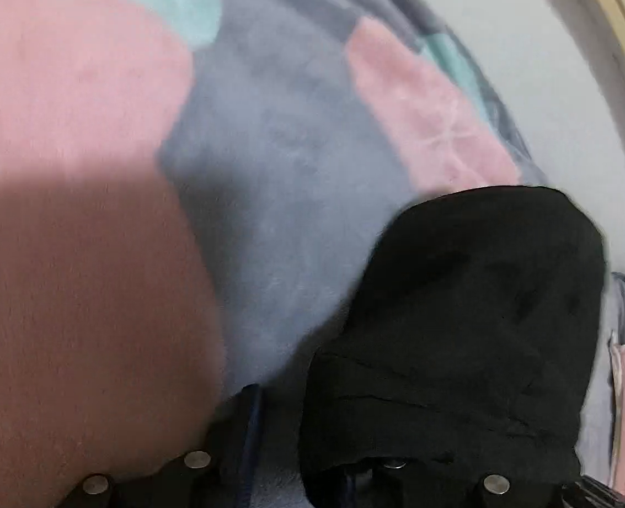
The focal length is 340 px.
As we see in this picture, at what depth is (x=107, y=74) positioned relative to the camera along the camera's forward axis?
98 millimetres

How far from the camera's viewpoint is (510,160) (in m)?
0.32

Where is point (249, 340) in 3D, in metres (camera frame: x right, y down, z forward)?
(-0.020, 0.027, 0.104)

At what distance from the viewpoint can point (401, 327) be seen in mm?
104

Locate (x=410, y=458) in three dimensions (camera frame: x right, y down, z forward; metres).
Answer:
(0.026, 0.051, 0.074)

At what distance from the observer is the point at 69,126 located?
8.3 centimetres

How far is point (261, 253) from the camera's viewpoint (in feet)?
0.37

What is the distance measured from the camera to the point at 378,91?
8.11 inches

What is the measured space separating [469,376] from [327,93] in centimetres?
15.1

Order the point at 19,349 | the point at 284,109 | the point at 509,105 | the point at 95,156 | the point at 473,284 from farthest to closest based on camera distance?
the point at 509,105
the point at 284,109
the point at 473,284
the point at 95,156
the point at 19,349

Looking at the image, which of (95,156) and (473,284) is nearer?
(95,156)

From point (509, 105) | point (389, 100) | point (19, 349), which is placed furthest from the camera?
point (509, 105)

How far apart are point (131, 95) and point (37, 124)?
3.6cm

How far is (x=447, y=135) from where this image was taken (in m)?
0.25

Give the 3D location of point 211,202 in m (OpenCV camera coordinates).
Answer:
(-0.032, -0.017, 0.107)

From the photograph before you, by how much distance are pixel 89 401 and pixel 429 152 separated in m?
0.23

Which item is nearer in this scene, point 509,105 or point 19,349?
point 19,349

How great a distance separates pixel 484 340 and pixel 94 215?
0.12 m

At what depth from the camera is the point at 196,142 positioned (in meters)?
0.11

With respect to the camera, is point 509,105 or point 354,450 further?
point 509,105

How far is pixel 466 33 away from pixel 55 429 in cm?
45.2

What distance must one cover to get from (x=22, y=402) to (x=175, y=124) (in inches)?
3.89

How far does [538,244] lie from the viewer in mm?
119
